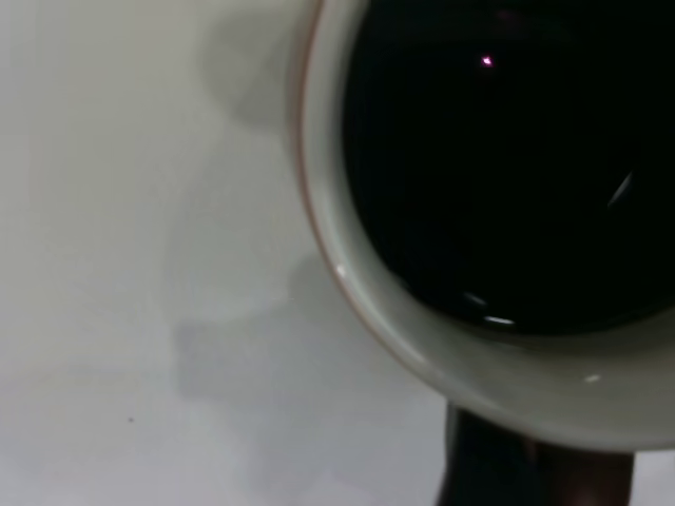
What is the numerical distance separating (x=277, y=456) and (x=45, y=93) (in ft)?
0.432

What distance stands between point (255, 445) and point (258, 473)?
0.011 m

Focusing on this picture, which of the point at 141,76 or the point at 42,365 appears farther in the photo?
the point at 42,365

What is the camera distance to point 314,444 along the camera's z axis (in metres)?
0.212

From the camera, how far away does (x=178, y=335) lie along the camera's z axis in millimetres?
203

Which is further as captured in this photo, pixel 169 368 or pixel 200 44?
pixel 169 368

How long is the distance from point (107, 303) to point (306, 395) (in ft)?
0.225

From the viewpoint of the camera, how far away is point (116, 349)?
20.5 centimetres

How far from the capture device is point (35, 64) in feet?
0.599

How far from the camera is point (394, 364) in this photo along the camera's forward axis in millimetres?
203

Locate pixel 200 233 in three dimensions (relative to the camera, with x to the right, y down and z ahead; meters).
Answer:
(-0.043, -0.008, 0.194)

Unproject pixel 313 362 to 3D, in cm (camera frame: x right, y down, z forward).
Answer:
(-1.0, 3.2, 20.4)

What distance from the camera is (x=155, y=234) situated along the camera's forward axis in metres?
0.195

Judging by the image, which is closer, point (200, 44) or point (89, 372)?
point (200, 44)

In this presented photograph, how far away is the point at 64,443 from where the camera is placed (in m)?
0.215

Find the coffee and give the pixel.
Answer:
(506, 158)

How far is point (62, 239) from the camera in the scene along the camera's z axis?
0.196 meters

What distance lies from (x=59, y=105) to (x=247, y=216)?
61mm
